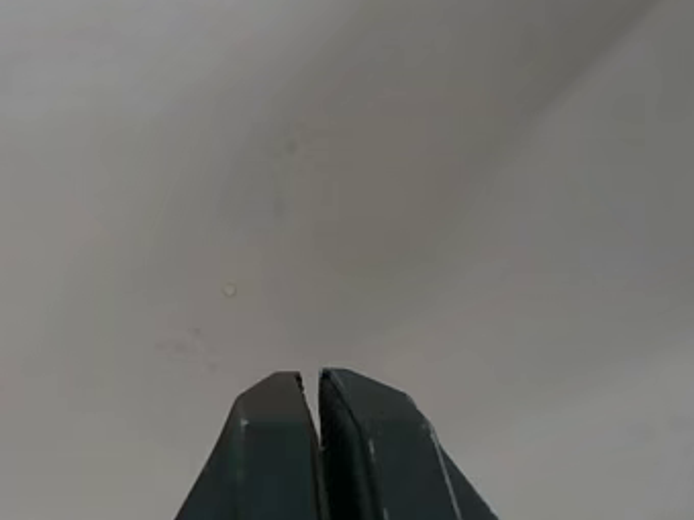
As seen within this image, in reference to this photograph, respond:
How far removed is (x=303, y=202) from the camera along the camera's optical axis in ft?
0.54

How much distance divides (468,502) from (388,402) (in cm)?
1.5

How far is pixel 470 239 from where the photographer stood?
0.16m

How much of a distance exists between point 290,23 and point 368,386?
0.12 m

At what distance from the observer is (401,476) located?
0.07 meters

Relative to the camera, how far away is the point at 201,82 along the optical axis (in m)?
0.18

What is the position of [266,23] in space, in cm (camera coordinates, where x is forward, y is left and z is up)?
(18.3, 1.8, 5.2)

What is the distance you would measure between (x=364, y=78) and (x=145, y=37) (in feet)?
0.17

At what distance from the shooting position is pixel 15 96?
180 mm

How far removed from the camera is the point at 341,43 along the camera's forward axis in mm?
179

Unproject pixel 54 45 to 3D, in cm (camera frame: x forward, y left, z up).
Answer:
(18.5, 6.8, 4.9)

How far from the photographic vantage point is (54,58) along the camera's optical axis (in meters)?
0.18

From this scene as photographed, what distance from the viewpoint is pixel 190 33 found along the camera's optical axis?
0.18 m

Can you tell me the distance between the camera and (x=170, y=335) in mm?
152

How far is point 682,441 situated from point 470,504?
0.08 metres

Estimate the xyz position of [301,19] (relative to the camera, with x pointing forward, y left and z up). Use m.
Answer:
(0.183, 0.011, 0.052)
